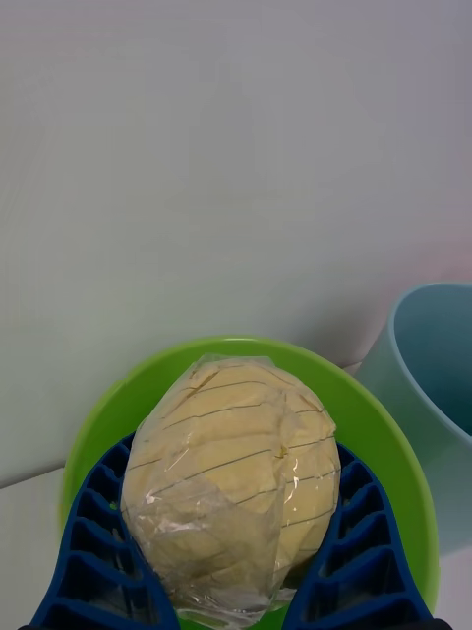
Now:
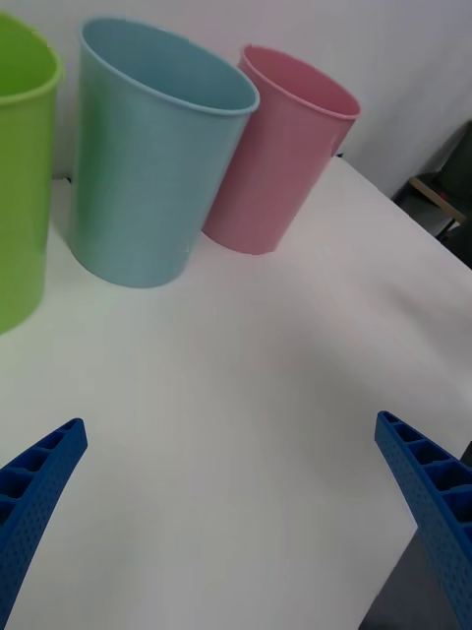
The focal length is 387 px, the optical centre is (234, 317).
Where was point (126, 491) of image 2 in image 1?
out of view
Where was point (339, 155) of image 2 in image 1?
out of view
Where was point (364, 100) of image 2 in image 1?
out of view
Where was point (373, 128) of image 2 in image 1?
out of view
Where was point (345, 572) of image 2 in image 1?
out of view
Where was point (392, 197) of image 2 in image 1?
out of view
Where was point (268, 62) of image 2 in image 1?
out of view
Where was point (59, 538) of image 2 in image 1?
out of view
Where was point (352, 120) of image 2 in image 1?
out of view
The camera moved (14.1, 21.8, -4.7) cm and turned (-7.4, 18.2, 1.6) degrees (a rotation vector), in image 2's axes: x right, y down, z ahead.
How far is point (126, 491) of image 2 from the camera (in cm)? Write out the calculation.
Same point in image 1: out of view, so can't triangulate
Depth ~ 31.4 cm
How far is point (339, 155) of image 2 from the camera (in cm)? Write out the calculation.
Same point in image 1: out of view, so can't triangulate
Depth ~ 97.9 cm
